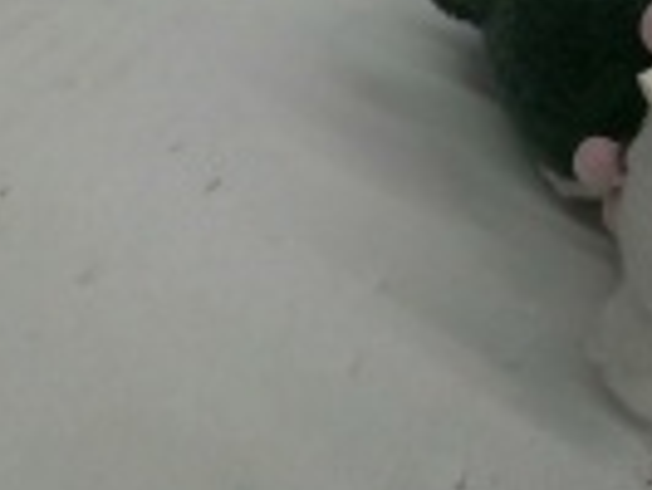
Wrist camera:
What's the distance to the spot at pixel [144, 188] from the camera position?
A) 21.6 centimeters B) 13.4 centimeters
A) 21.6 centimeters
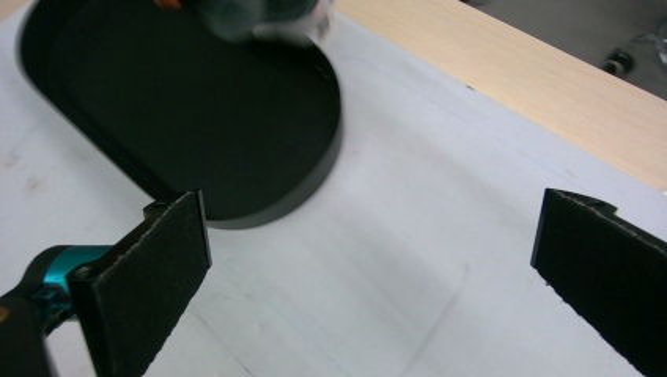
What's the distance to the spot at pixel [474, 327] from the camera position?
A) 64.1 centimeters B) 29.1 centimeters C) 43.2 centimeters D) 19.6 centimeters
D) 19.6 centimeters
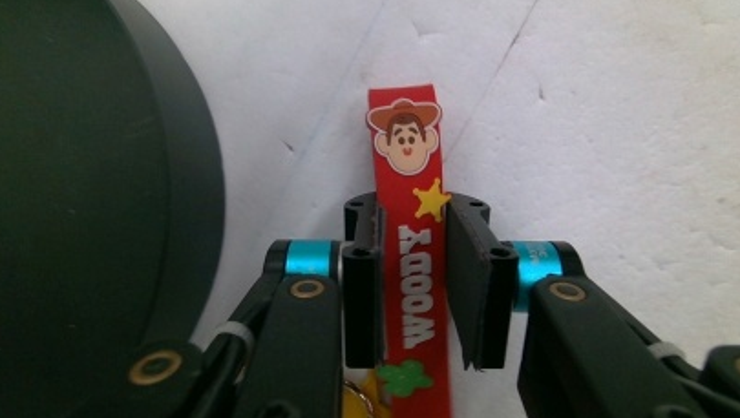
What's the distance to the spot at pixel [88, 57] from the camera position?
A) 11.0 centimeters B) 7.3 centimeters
A) 11.0 centimeters
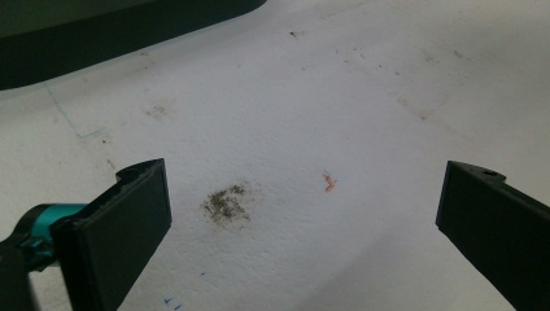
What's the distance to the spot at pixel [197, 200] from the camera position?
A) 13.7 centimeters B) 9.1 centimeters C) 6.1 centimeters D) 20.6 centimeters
A) 13.7 centimeters
